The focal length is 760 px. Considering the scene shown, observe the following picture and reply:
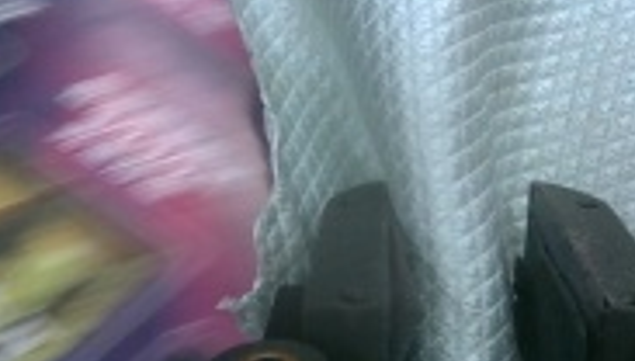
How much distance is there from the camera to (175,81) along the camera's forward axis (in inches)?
5.00

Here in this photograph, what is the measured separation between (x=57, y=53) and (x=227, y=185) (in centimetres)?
3.7

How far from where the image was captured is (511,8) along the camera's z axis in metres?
0.086

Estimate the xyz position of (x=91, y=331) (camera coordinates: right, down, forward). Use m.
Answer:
(-0.032, 0.021, 0.110)

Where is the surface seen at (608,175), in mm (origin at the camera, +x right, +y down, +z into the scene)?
(35, -1, 88)

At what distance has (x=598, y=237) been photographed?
0.072 meters

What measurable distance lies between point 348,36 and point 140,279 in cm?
5.0

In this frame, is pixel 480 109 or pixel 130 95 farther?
pixel 130 95

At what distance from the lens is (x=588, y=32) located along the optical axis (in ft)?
0.294

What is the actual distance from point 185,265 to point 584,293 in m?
0.065

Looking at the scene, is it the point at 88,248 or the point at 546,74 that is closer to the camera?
the point at 546,74

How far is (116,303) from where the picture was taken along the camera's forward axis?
0.366ft

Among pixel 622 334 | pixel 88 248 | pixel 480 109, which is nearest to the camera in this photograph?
pixel 622 334

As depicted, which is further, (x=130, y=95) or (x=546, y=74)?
(x=130, y=95)

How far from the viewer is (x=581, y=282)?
0.066 meters

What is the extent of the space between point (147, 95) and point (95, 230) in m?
0.024

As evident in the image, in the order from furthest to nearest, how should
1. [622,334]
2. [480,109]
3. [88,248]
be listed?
1. [88,248]
2. [480,109]
3. [622,334]

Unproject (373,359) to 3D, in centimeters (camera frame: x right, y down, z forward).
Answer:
(0.5, 1.5, 6.3)

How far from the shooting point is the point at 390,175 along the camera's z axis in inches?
3.33

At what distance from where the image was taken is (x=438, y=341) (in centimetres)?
7.7

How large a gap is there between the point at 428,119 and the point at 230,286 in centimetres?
4.6

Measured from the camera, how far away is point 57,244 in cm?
11.5

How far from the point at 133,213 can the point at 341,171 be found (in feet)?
0.131
